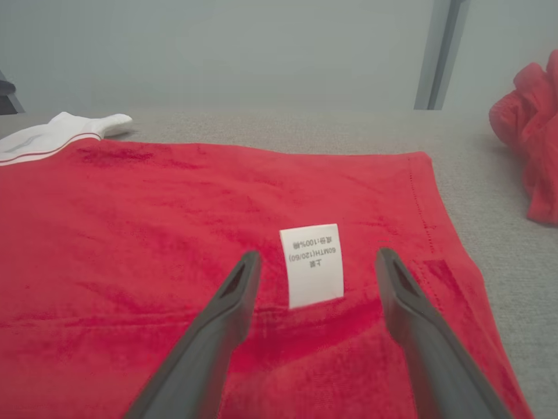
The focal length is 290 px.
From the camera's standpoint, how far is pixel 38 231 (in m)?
0.18

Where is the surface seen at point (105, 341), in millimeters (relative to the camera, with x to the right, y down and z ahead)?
(-73, 56, 125)

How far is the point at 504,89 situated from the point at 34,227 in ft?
2.62

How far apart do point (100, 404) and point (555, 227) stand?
25.7 cm

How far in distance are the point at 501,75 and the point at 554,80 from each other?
1.639 ft

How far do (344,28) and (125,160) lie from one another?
525 mm

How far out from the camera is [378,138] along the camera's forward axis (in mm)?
269

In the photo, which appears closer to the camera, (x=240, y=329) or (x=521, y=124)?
(x=240, y=329)

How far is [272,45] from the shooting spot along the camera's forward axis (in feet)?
2.02

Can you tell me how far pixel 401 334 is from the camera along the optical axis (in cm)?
7.3

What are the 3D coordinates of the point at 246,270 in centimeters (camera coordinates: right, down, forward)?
(-1.1, 2.0, 9.4)

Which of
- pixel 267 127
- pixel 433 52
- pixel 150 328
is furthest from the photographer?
pixel 433 52

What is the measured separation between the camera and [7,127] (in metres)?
0.36

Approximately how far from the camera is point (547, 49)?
521 millimetres

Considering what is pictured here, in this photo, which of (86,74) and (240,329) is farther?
(86,74)

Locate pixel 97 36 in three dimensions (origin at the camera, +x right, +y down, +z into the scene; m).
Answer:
(-0.378, -0.360, 0.661)

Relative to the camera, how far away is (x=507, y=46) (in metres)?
0.54

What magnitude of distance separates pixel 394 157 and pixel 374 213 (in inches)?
2.58

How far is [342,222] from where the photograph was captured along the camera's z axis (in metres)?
0.17

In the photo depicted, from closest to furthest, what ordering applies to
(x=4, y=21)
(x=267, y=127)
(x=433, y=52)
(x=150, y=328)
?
(x=150, y=328), (x=267, y=127), (x=433, y=52), (x=4, y=21)

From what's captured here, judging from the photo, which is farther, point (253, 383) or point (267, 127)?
point (267, 127)

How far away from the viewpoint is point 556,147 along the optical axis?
0.521 feet

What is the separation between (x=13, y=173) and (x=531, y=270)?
0.36 m
